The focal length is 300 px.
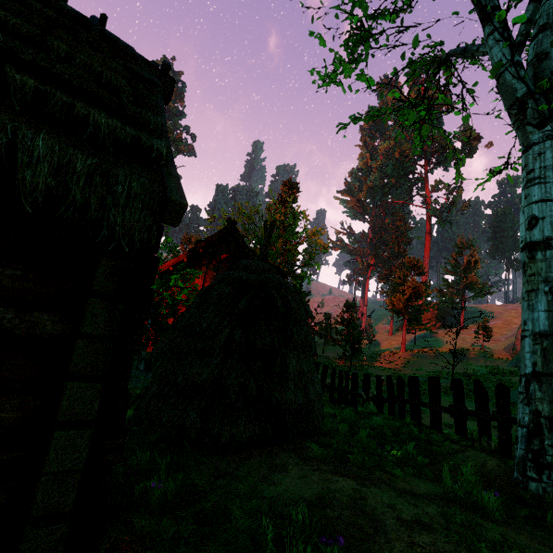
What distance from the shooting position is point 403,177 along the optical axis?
66.5 metres

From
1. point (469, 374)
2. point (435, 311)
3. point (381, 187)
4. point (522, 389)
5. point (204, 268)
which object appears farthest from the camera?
point (381, 187)

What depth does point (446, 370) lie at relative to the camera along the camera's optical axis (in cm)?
2445

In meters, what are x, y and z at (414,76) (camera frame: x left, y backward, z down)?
(-4.15, -8.94, -6.00)

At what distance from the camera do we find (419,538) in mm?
2492

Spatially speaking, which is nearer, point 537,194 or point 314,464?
point 314,464

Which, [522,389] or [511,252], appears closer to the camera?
[522,389]

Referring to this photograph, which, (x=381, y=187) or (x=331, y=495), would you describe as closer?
(x=331, y=495)

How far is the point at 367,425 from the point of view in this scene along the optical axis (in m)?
6.88

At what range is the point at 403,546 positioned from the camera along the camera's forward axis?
94.4 inches

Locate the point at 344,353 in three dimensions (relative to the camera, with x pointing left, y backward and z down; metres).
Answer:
(-4.75, -20.50, 5.36)

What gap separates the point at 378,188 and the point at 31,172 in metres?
72.8

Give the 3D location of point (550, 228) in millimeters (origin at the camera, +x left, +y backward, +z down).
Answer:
(-4329, -4621, -760)

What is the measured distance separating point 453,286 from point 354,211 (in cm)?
3180

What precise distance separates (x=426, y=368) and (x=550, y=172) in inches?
1000

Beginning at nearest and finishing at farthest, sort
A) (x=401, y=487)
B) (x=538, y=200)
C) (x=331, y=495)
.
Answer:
(x=331, y=495) → (x=401, y=487) → (x=538, y=200)

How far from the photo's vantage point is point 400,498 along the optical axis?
2838 mm

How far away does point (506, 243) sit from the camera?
229 ft

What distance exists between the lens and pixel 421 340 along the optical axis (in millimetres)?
47620

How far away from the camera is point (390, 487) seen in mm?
3341

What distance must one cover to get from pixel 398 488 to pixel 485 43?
25.6 feet

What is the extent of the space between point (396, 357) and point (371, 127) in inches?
2623

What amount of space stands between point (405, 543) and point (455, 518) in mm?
666
